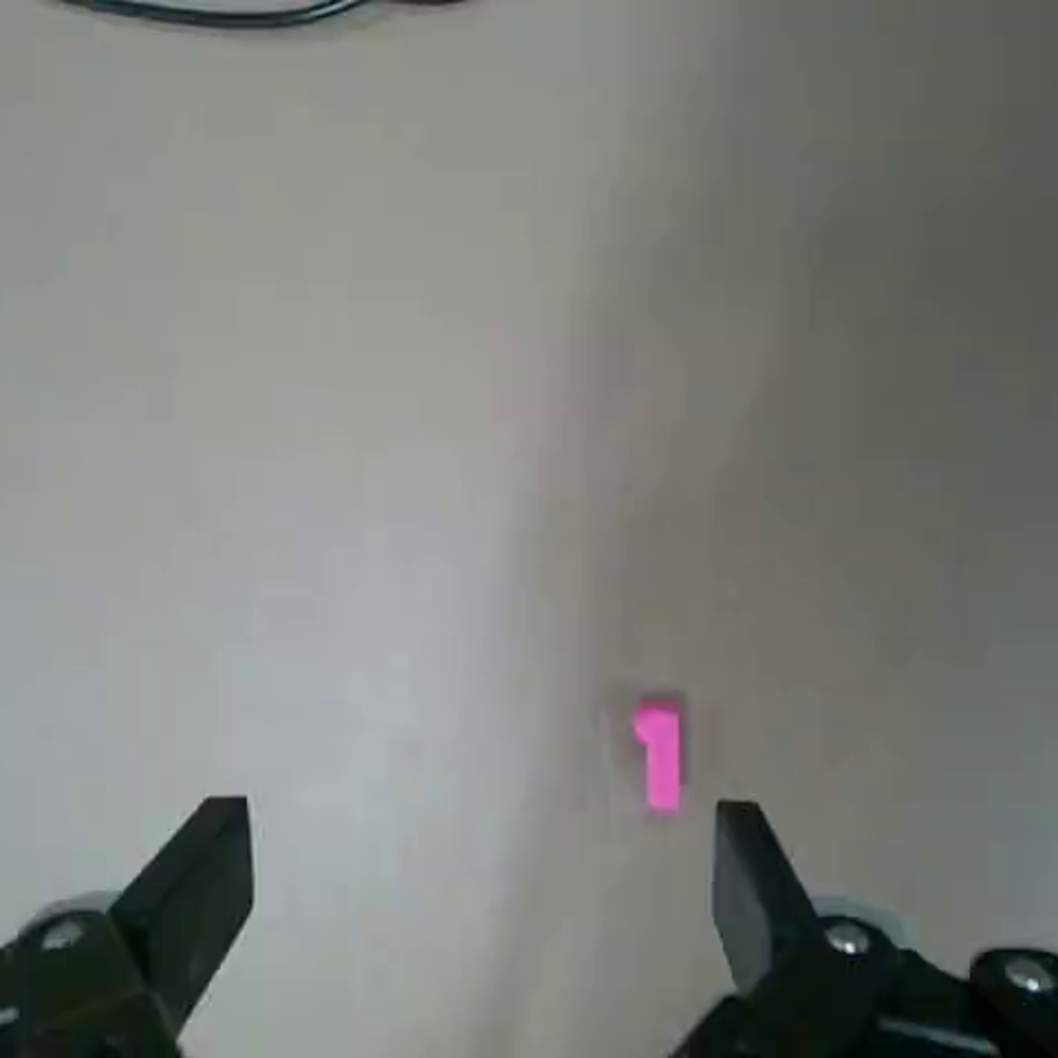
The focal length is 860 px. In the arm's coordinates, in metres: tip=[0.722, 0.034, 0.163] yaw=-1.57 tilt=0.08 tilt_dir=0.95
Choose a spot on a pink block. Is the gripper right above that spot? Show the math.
Pink block: pixel (657, 715)
Going straight down, the gripper lands at: (547, 641)
Offset right in the picture ~ 0.041 m
Offset up in the picture ~ -0.026 m
Picture right, in the arm's axes = (cos(yaw), sin(yaw)) = (cos(-1.57), sin(-1.57)) = (0.001, -1.000)
Picture up, in the arm's axes = (-sin(yaw), cos(yaw)) = (1.000, 0.001)
Move = offset right * picture right + offset up * picture up = 0.041 * (0.001, -1.000) + (-0.026) * (1.000, 0.001) = (-0.026, -0.041) m
Goal = tip + move = (0.722, 0.034) + (-0.026, -0.041) = (0.696, -0.007) m
Length of the move = sqrt((-0.026)**2 + (-0.041)**2) = 0.049 m
Lined up (within 0.02 m)? 0.049 >= 0.02, so no
